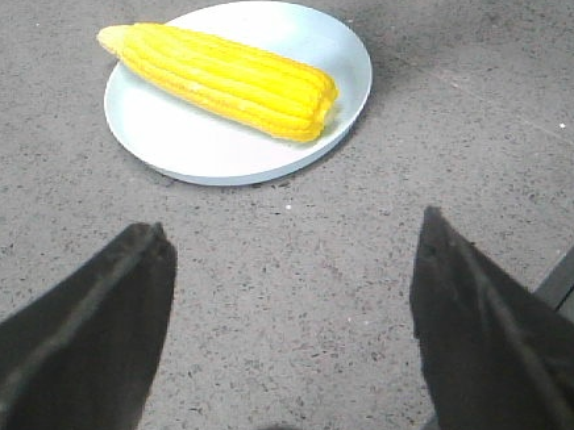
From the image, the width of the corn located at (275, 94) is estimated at 2 in.
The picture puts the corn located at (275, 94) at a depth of 15 in.
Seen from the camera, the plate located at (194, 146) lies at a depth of 16 in.
